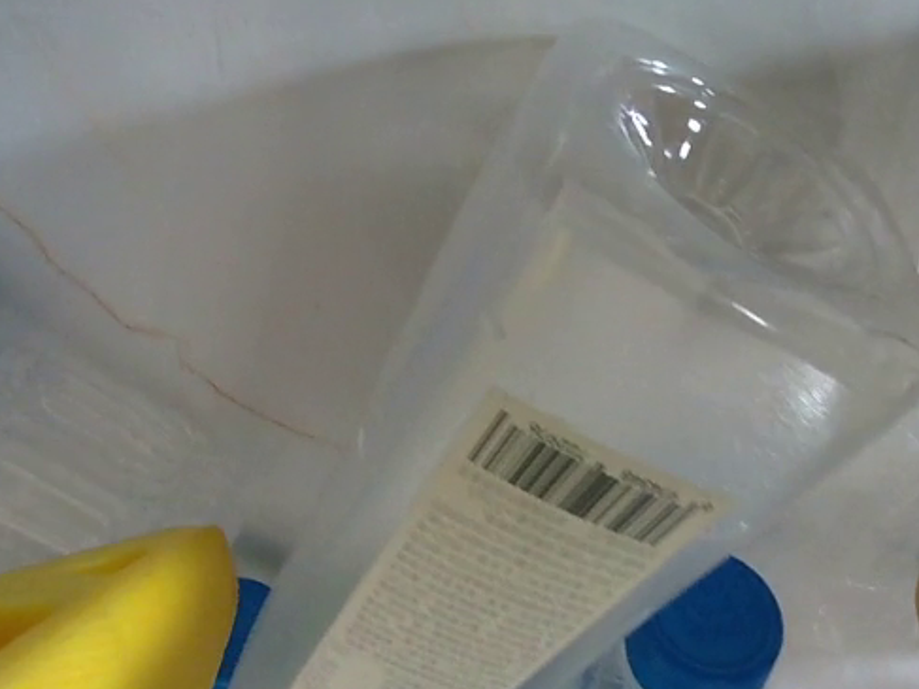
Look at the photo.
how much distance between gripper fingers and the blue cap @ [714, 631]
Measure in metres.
About 0.074 m
